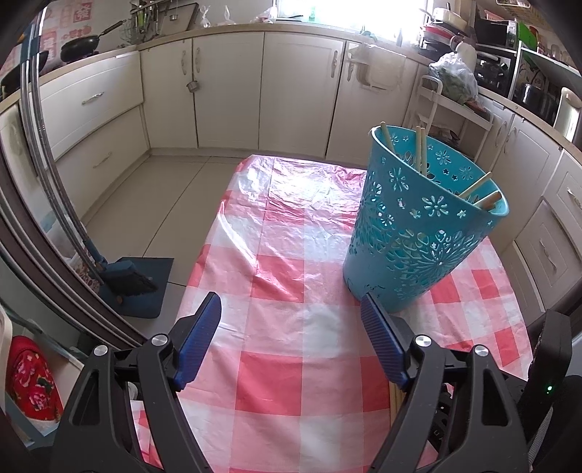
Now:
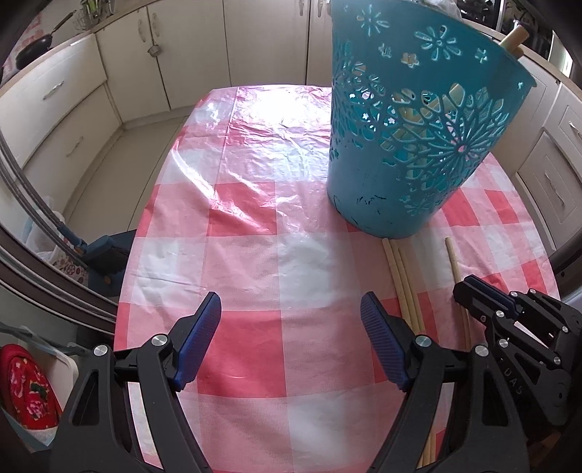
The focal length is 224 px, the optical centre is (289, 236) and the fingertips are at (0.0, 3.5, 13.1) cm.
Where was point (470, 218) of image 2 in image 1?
[453, 296]
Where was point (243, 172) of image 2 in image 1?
[279, 248]
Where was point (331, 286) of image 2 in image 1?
[339, 344]
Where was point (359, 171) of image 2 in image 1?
[369, 268]
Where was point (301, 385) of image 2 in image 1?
[311, 409]
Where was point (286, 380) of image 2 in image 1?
[301, 404]
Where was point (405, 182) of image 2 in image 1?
[399, 280]
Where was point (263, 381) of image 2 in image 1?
[285, 404]
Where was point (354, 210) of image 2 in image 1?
[361, 291]
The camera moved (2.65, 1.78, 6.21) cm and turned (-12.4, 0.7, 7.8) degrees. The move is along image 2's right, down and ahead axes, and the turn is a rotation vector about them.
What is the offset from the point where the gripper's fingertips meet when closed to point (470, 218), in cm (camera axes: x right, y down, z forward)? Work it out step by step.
Same point in image 1: (453, 296)
Lens distortion: significant, but it mostly cancels in the depth
Corrected for the turn = (453, 296) rotated by (12.4, -0.7, -7.8) degrees = (448, 224)
Parallax in x = 448 - 470 = -22 px
Pixels from centre = 448 - 289 = 159 px
Depth = (focal length * move right - pixels from centre * move ahead) / parallax = (224 * 2.65 - 159 * 6.21) / (-22) = (593.6 - 987.39) / (-22) = -393.79 / (-22) = 17.9 cm
Right of the camera ~ 19.2 cm
Down from the camera ~ -1.9 cm
From the fingertips = (right, down, depth) - fingertips = (19.2, -1.9, 17.9) - (0.0, 3.5, 13.1) = (19.2, -5.4, 4.8) cm
Is that point where the fingertips would close? no
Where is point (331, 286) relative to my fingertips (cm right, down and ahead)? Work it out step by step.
Same point in image 1: (339, 344)
Lens distortion: too large to triangulate
Depth by eye ~ 14.6 cm
Right of the camera ~ 2.8 cm
Down from the camera ~ 3.4 cm
From the fingertips = (right, down, depth) - fingertips = (2.8, 3.4, 14.6) - (0.0, 3.5, 13.1) = (2.8, -0.1, 1.5) cm
Is that point where the fingertips would close? maybe
